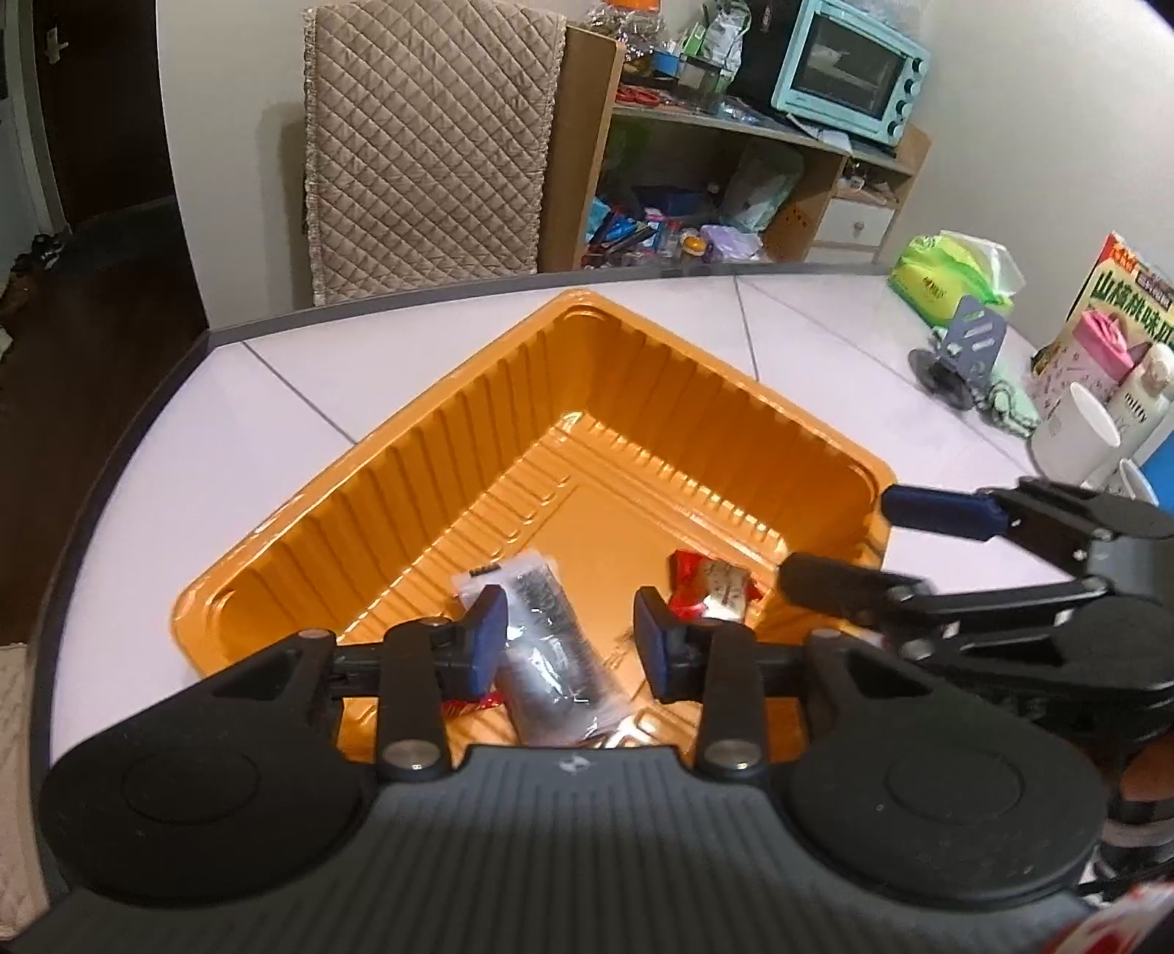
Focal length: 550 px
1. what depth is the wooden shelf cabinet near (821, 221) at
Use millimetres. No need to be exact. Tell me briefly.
About 1066 millimetres.
